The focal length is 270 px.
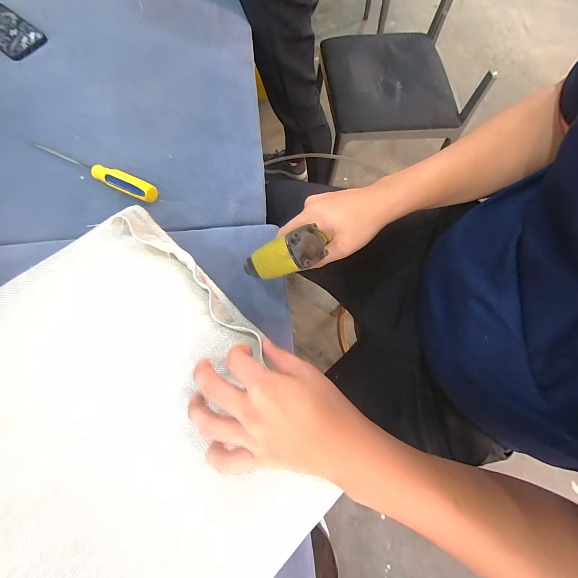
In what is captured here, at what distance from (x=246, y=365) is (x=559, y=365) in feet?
0.893

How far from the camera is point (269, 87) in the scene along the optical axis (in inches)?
28.89

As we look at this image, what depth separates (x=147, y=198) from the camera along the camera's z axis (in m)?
0.431

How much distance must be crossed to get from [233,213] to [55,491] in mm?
397

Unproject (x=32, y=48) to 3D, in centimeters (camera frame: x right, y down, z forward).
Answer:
(-52.2, -49.1, 55.2)

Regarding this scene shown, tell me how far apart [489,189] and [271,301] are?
317 mm

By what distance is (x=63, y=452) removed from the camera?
0.281 m

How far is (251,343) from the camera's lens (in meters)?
0.326

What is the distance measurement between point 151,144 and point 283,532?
59.2 cm

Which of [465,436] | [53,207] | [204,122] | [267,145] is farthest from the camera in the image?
[267,145]

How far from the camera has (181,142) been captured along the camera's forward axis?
19.10 inches

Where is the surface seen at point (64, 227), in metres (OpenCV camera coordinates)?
(-0.362, -0.099, 0.437)

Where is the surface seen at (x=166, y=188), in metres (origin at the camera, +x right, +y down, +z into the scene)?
(-0.206, -0.168, 0.454)

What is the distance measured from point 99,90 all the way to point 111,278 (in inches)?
16.75

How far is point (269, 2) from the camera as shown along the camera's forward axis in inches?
21.99

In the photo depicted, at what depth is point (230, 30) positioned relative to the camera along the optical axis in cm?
57.4

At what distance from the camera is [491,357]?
0.984ft

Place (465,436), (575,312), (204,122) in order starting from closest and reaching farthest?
(575,312) → (465,436) → (204,122)

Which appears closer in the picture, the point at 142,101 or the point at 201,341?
the point at 201,341

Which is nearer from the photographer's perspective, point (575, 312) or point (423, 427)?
point (575, 312)

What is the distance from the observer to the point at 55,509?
0.853ft

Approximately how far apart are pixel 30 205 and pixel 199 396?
445 mm

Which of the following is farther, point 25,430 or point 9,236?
point 9,236
